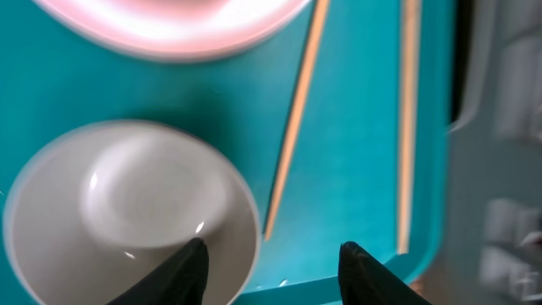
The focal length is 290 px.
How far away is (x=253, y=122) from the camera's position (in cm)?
18.4

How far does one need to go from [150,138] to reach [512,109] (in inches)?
7.96

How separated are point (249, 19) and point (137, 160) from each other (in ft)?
0.354

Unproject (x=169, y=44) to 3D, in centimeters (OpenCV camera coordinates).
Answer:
(-5.6, -5.9, 15.6)

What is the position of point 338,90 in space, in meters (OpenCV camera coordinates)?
(0.044, -0.040, 0.185)

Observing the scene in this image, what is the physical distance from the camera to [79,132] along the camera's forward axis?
0.172m

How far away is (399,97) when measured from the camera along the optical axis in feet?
0.628

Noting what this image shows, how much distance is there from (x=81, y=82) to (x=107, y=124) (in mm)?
27

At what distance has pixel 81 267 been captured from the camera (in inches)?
6.47

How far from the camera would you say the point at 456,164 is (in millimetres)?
184

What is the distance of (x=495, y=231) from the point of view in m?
0.164

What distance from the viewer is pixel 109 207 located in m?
0.180

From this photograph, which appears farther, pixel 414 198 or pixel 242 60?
pixel 414 198

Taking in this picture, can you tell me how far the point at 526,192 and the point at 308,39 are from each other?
0.145 m

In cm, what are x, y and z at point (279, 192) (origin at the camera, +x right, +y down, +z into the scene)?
(0.6, 2.8, 19.7)

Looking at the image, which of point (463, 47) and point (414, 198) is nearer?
point (463, 47)

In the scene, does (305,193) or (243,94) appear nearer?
(243,94)

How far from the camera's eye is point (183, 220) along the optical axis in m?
0.192

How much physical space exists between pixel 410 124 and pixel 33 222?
0.228 metres

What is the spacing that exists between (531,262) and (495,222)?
0.024 m

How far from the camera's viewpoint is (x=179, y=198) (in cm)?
18.8
